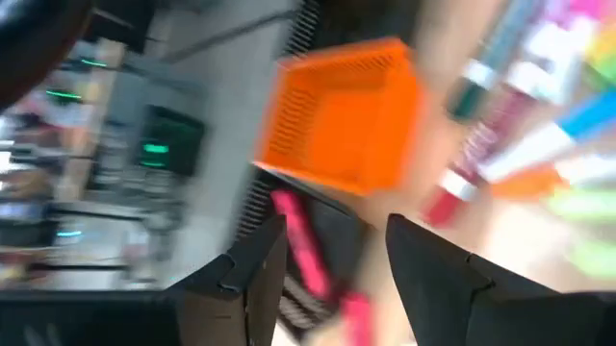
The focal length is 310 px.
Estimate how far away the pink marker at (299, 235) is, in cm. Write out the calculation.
True size ≈ 11.8 cm
Endpoints: (282, 191), (323, 299)
Size in pixels = √((323 − 282)² + (299 − 191)²) = 116 px
Distance from the camera = focal length × true size ÷ size in pixels = 310 × 11.8 ÷ 116 = 31.5 cm
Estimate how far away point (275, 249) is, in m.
0.083
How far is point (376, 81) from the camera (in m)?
0.291
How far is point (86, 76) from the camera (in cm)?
254.0
